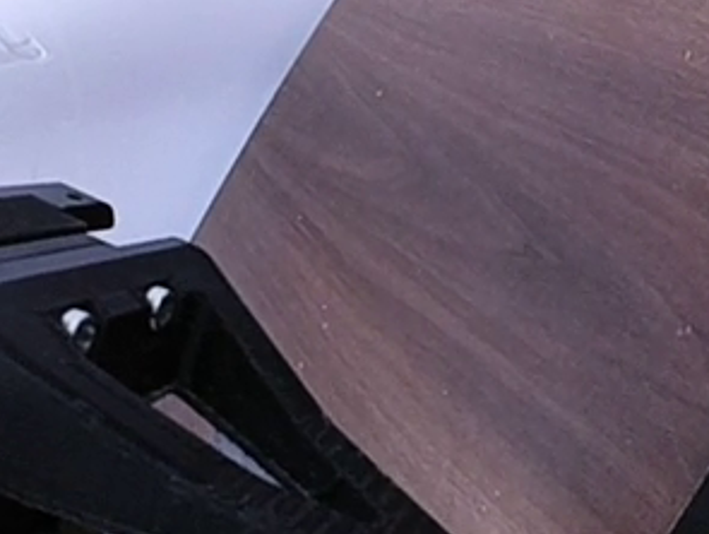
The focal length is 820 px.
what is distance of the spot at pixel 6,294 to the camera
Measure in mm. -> 98 mm.
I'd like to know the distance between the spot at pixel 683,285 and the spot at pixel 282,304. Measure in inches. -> 8.1 in.
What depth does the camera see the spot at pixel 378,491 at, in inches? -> 4.5 in.
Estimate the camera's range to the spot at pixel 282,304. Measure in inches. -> 14.7 in.
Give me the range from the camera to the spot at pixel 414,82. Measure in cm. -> 35.6 cm.
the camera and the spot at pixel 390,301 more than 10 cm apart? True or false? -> True.
